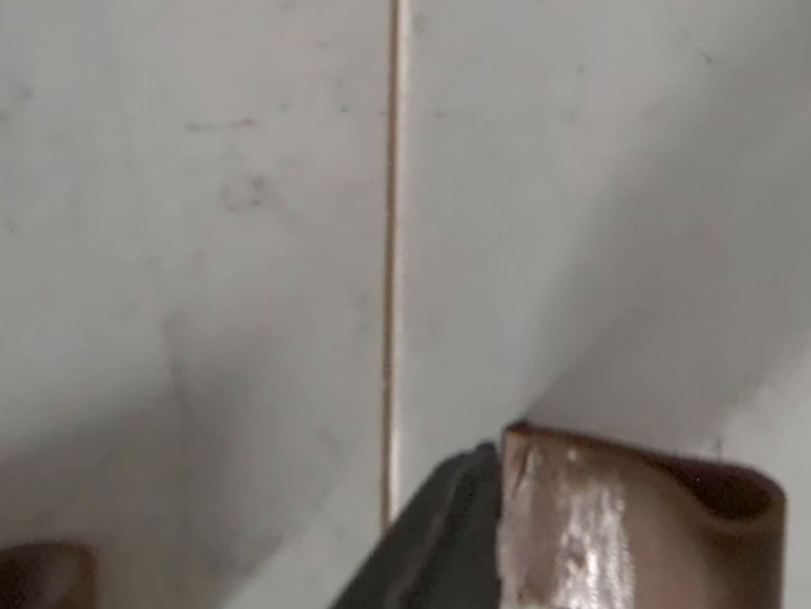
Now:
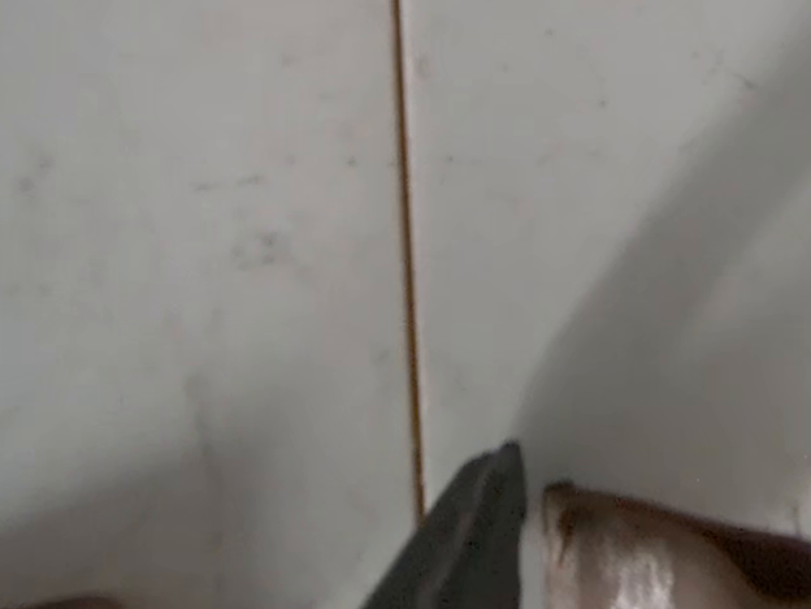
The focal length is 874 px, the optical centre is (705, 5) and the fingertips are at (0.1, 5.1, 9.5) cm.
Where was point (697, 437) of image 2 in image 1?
[642, 377]
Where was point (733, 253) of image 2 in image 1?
[684, 211]
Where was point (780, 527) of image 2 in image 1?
[714, 456]
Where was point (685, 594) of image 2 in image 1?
[636, 518]
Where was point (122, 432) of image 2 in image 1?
[91, 373]
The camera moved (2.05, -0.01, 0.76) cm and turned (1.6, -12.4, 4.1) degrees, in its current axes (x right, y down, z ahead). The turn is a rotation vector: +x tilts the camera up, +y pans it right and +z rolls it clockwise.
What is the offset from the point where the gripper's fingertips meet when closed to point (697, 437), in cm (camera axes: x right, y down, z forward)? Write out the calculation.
Same point in image 1: (642, 377)
Lens distortion: small
Without the rotation = (642, 377) rotated by (-1.6, 12.4, -4.1) degrees = (861, 407)
Disparity in x = 861 − 697 = 164 px
Pixels from centre = 861 − 705 = 156 px
Depth = (focal length × move right − pixels from centre × move ahead) / disparity = (874 × 2.05 − 156 × 0.76) / 164 = (1791.7 − 118.56) / 164 = 1673.14 / 164 = 10.2 cm
Right of the camera ≈ -0.1 cm
Down from the camera ≈ 4.7 cm
Offset = (right, down, depth) − fingertips = (-0.1, 4.7, 10.2) − (0.1, 5.1, 9.5) = (-0.2, -0.4, 0.7) cm
Is that point where the fingertips would close? maybe
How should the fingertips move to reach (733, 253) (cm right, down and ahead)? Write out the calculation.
Same point in image 1: (684, 211)
Lens distortion: small
Without the rotation = (684, 211) rotated by (-1.6, 12.4, -4.1) degrees = (892, 236)
Disparity in x = 892 − 733 = 159 px
Pixels from centre = 892 − 705 = 187 px
Depth = (focal length × move right − pixels from centre × move ahead) / disparity = (874 × 2.05 − 187 × 0.76) / 159 = (1791.7 − 142.12) / 159 = 1649.58 / 159 = 10.4 cm
Right of the camera ≈ 0.3 cm
Down from the camera ≈ 2.7 cm
Offset = (right, down, depth) − fingertips = (0.3, 2.7, 10.4) − (0.1, 5.1, 9.5) = (0.2, -2.4, 0.9) cm
Is that point where the fingertips would close? no
